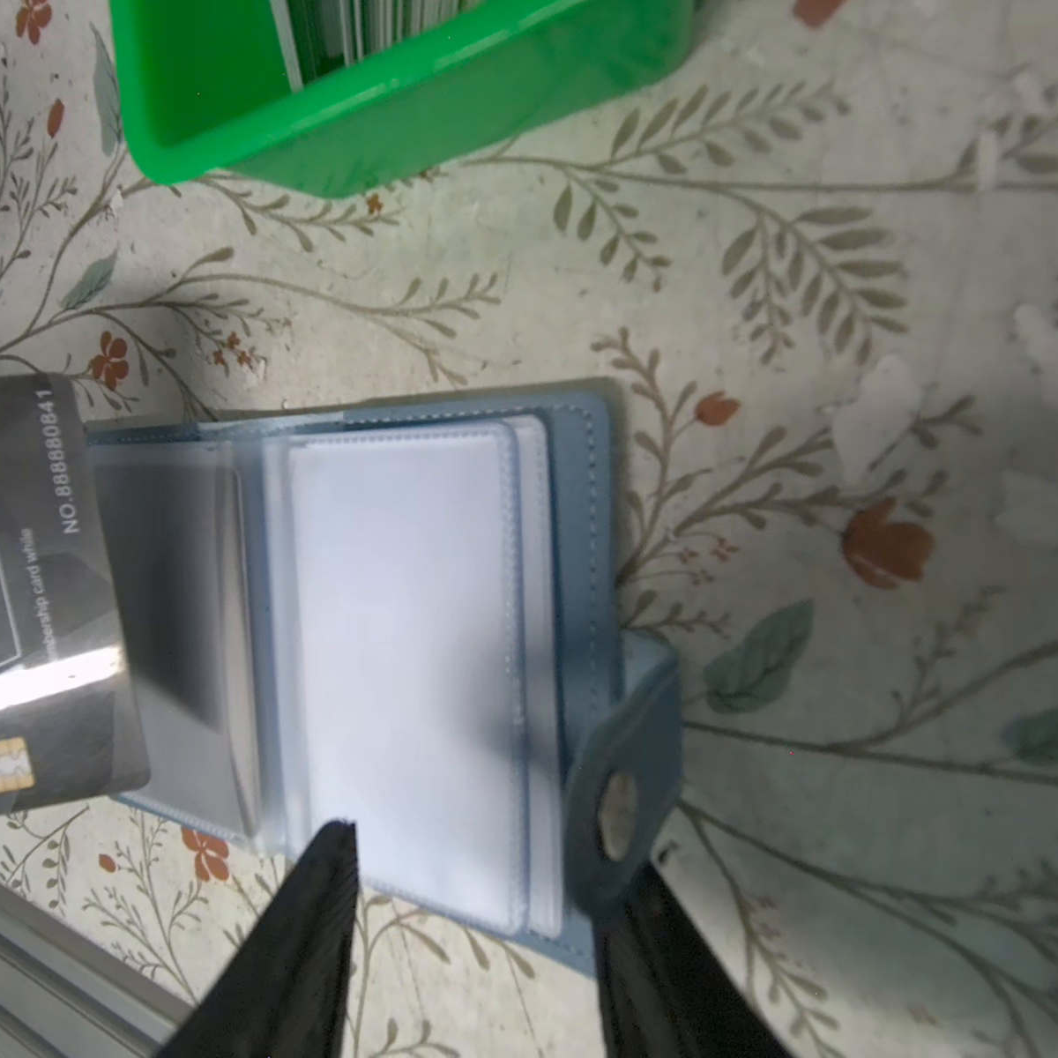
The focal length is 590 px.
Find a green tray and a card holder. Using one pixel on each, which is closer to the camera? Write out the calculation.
Green tray: pixel (378, 97), depth: about 7.9 cm
Card holder: pixel (361, 563), depth: about 12.5 cm
Comparison: 7.9 < 12.5
Answer: green tray
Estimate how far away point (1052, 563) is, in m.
0.084
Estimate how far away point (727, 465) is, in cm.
10.2
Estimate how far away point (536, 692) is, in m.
0.112
